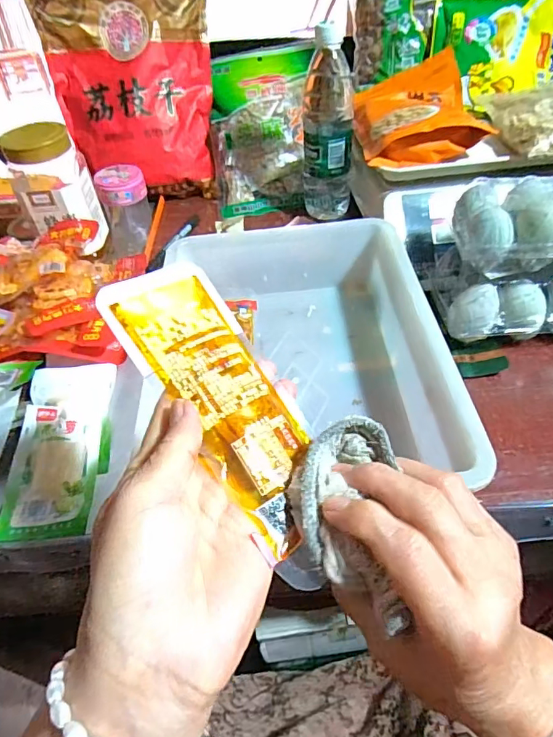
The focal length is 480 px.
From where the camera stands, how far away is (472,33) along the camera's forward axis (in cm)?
62.7

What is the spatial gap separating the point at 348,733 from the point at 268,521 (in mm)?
522

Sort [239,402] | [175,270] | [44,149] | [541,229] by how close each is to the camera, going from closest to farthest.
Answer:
1. [239,402]
2. [175,270]
3. [541,229]
4. [44,149]

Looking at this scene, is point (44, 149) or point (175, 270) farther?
point (44, 149)

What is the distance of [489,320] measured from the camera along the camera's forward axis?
18.40 inches

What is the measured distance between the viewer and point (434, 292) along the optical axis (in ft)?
1.65

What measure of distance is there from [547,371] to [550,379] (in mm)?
11

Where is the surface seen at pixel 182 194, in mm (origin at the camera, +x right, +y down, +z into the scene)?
(-148, -275, 750)

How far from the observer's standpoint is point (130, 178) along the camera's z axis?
2.177 ft

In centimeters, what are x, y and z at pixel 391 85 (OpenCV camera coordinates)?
(16.1, -39.4, 66.3)

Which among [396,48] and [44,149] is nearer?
[44,149]

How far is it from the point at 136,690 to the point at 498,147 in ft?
2.10

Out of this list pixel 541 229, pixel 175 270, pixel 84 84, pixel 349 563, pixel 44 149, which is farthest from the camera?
pixel 84 84

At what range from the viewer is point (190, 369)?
0.771 feet

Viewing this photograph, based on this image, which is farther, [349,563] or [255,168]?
[255,168]

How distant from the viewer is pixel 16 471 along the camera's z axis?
0.41 meters

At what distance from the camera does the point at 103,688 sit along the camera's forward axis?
0.16 m

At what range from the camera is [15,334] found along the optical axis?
1.623 ft

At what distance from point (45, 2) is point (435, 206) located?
1.932 ft

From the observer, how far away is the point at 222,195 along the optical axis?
2.422 feet

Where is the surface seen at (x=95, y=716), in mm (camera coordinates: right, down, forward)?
(-62, 118, 162)

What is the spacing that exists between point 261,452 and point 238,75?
724mm

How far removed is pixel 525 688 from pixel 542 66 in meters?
0.72
